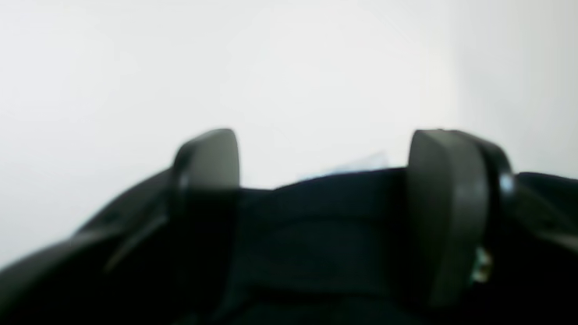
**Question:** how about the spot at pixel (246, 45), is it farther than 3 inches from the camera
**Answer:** yes

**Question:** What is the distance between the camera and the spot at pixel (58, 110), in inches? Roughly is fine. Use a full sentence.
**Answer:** The depth of the spot at pixel (58, 110) is 4 inches.

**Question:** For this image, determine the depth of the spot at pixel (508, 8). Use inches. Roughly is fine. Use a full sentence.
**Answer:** The spot at pixel (508, 8) has a depth from the camera of 8 inches.

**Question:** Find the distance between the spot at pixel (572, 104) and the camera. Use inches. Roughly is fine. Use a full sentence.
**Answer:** The spot at pixel (572, 104) sits 9 inches from the camera.

